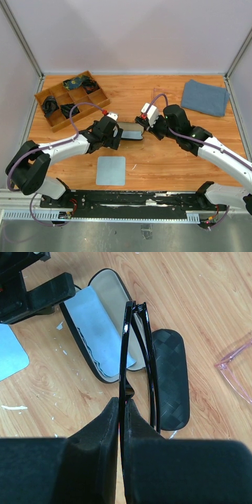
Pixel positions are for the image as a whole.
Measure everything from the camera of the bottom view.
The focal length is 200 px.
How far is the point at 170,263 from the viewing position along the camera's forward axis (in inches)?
14.60

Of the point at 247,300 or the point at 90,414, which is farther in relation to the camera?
the point at 247,300

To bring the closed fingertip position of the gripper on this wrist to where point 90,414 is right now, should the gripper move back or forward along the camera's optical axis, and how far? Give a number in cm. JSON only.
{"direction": "forward", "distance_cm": 16.7}

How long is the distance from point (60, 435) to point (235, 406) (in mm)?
308

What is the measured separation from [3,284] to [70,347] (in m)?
0.123

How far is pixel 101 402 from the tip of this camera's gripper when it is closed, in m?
0.177

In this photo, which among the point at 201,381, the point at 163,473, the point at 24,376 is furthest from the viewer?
the point at 201,381

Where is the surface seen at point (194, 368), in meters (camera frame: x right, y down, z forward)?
(0.122, -0.017, 0.359)

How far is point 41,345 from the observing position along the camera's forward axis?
0.312 metres

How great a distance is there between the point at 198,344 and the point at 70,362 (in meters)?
0.226

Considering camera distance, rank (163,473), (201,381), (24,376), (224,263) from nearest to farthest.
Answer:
1. (163,473)
2. (24,376)
3. (201,381)
4. (224,263)

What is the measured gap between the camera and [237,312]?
39.0 cm

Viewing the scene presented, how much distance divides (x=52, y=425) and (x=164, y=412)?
167 mm

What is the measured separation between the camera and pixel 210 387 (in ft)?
1.187

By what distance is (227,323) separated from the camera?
383 mm

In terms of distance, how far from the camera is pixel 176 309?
36.4 centimetres

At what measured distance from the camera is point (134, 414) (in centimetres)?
11.0

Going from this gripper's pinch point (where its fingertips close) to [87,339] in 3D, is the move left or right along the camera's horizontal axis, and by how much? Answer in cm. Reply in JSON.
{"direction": "left", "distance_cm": 5.6}

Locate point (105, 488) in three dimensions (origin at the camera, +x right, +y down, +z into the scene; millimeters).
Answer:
(-7, 36, 67)

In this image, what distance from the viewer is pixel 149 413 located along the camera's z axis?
1.091ft

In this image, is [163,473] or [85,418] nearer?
[163,473]

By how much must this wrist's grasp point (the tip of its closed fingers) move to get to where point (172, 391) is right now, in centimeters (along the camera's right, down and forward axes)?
(7.1, 0.2, 15.6)

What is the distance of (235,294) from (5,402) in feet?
1.477

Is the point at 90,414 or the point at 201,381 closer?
the point at 90,414

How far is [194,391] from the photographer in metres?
0.355

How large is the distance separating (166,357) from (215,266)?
235 millimetres

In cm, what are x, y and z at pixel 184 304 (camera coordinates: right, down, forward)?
(10.8, -13.5, 36.8)
